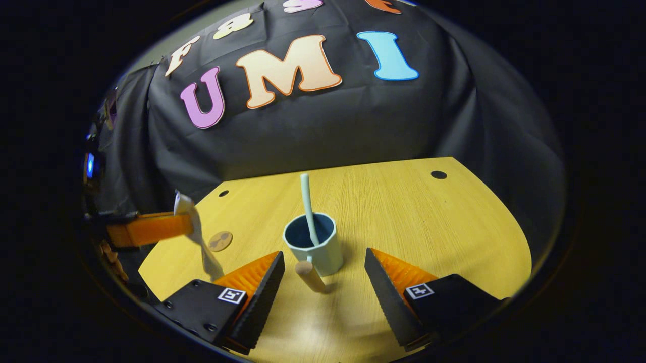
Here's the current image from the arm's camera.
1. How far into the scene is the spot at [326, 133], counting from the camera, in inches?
About 21.8 in.
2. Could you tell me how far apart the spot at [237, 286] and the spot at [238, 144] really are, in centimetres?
About 67.1 cm.
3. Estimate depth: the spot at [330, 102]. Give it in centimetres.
About 48.4 cm.
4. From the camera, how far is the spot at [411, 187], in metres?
About 0.397 m.
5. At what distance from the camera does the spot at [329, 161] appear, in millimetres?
About 617 mm.
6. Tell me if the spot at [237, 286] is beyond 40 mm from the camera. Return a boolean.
True
